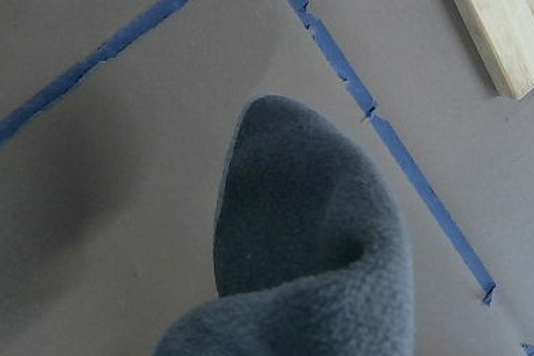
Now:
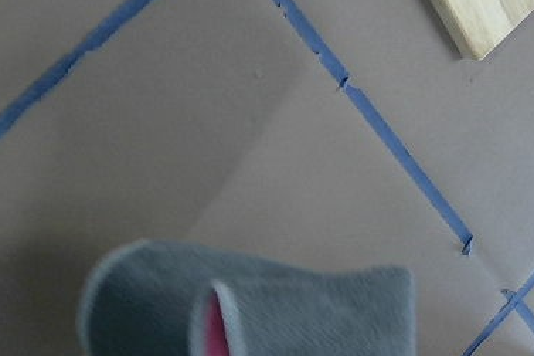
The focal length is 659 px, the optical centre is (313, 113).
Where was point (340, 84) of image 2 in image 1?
[366, 114]
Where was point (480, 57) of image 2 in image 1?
[518, 96]
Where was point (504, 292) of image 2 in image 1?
[525, 347]
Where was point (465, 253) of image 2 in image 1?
[486, 302]
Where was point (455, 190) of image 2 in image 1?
[480, 235]
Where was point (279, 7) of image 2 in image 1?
[308, 29]
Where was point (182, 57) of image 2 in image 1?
[200, 74]
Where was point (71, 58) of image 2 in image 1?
[84, 68]
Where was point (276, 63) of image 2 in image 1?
[300, 87]
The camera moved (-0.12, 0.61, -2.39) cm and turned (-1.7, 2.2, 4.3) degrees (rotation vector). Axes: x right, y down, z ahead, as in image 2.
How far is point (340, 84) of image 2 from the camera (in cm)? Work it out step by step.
In image 1: (366, 114)
Lens distortion: small
Corrected for the turn = (366, 114) rotated by (1.7, -2.2, -4.3) degrees = (340, 91)
Disparity in y = 91 - 84 = 7 px, too small to triangulate
Depth ≈ 42.9 cm
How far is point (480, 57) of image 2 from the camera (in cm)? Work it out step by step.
In image 1: (518, 96)
Lens distortion: small
Corrected for the turn = (518, 96) rotated by (1.7, -2.2, -4.3) degrees = (488, 62)
Disparity in x = 488 - 480 = 8 px, too small to triangulate
Depth ≈ 45.4 cm
